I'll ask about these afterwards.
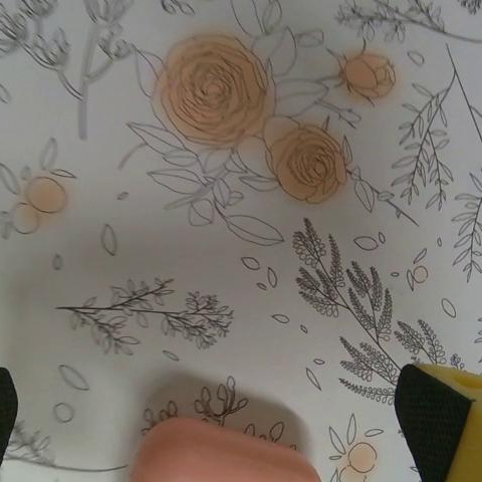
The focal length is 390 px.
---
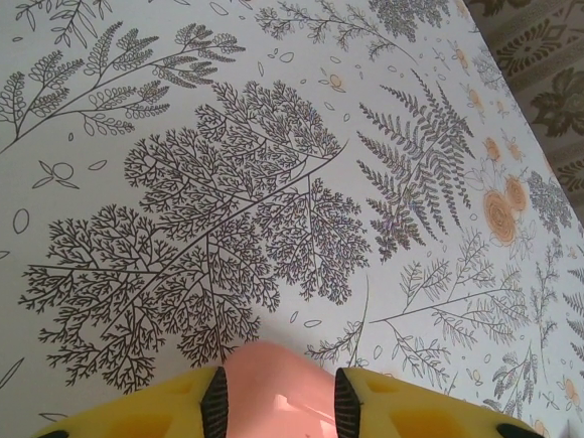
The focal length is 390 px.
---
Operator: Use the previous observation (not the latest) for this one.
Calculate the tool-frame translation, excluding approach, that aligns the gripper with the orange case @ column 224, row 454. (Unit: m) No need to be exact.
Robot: Shift 0.01 m to the right and 0.04 m down.
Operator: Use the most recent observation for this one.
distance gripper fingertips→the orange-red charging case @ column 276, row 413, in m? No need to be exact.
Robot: The fingertips are 0.03 m from the orange-red charging case @ column 276, row 413.
